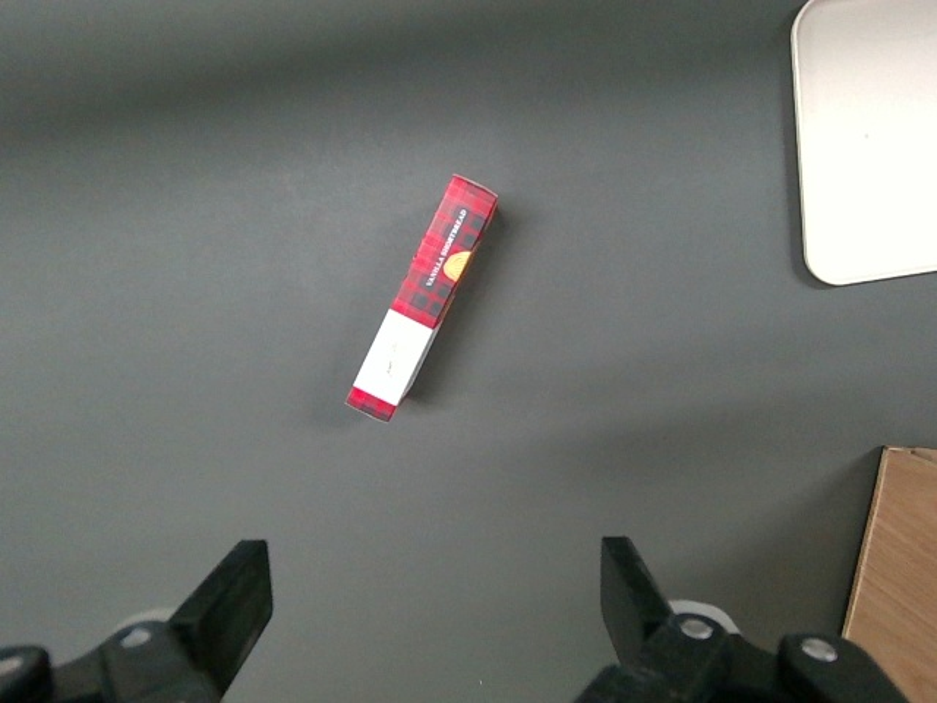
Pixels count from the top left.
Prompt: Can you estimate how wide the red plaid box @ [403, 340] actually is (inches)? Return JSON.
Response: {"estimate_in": 1.7}

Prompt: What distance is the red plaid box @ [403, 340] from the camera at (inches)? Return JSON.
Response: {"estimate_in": 18.7}

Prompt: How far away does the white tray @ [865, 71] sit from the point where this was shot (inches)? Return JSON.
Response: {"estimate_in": 19.6}

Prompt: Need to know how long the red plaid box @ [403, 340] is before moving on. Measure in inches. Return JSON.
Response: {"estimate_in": 8.6}

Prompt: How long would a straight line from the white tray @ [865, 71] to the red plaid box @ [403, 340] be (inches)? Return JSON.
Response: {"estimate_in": 18.5}

